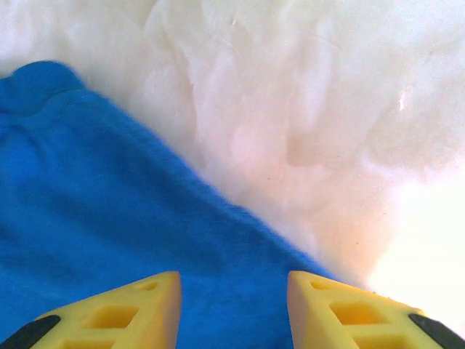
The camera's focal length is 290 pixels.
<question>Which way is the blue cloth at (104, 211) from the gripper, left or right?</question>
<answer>left</answer>
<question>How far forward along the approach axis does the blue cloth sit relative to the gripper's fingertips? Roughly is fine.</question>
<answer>~29 mm</answer>
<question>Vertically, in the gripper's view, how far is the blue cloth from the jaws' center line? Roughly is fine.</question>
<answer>10 mm up</answer>
